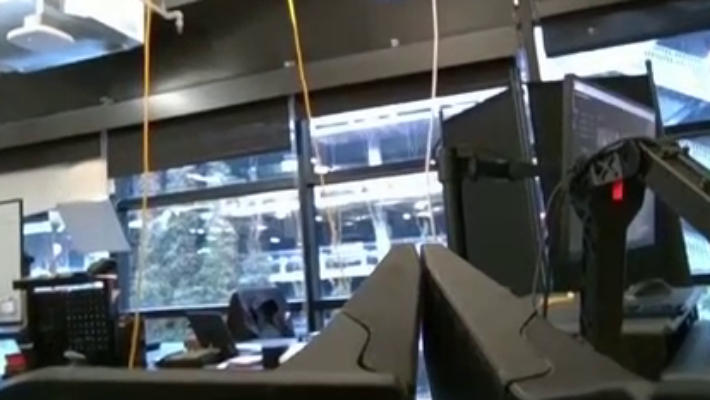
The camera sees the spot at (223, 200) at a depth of 383.2 cm.
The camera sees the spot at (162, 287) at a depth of 392.3 cm.
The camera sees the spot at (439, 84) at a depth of 343.7 cm.
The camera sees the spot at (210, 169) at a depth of 384.7 cm.
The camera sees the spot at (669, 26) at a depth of 312.5 cm.
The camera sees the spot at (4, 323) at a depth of 381.7 cm.
